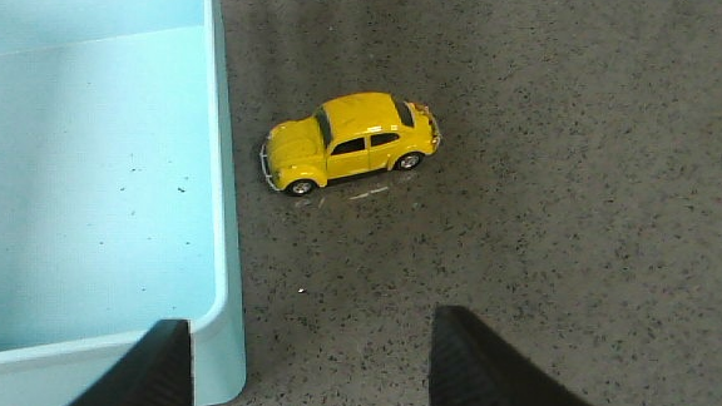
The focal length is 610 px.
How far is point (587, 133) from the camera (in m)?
0.396
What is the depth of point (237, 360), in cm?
27.0
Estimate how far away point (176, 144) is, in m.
0.412
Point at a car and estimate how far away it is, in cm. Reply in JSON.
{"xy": [359, 134], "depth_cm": 36.0}
